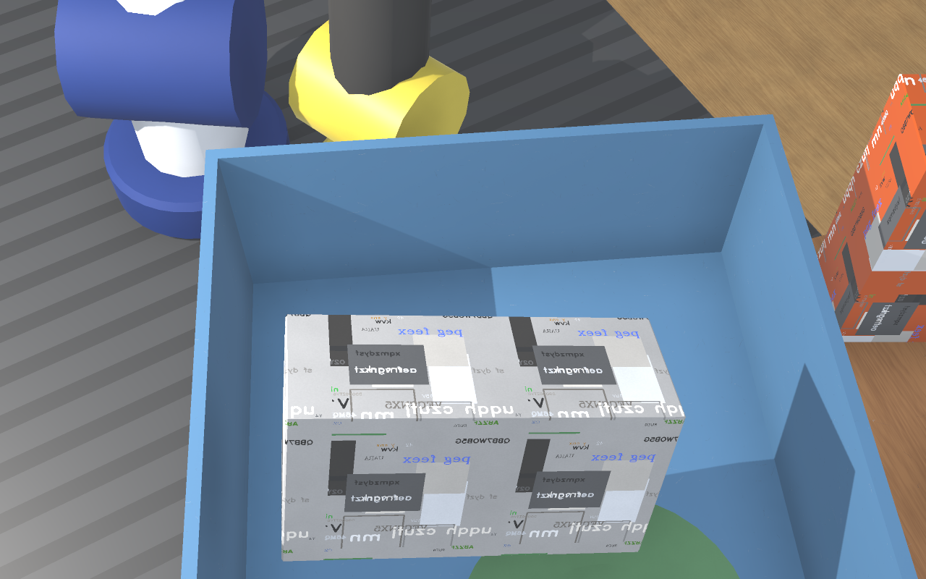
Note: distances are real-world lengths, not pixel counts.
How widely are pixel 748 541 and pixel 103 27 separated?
435 mm

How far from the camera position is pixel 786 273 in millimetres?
573

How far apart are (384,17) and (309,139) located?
198 millimetres

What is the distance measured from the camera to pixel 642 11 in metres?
2.035

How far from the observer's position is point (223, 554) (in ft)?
1.705

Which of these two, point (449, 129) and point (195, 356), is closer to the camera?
point (195, 356)

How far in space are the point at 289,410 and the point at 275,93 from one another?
0.375 meters

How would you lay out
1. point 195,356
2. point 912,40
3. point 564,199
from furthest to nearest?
point 912,40 > point 564,199 > point 195,356

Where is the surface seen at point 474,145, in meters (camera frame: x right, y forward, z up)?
(0.006, 0.589, 0.075)

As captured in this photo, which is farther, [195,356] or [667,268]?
[667,268]

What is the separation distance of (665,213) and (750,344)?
90mm

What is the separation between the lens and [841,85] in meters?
1.935

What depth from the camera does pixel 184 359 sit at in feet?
2.142

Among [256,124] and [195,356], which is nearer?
[195,356]

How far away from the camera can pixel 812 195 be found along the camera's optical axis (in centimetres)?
180.1

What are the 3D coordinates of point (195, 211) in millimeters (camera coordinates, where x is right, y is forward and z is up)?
(-161, 673, 47)

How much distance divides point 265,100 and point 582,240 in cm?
22.3

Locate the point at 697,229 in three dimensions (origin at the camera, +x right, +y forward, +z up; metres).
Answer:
(0.140, 0.668, 0.036)

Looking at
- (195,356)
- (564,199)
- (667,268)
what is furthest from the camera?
(667,268)

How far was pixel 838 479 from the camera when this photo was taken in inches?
20.51

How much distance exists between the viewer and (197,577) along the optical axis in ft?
1.510

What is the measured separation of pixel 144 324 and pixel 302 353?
0.751 feet

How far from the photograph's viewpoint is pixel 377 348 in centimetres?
48.0
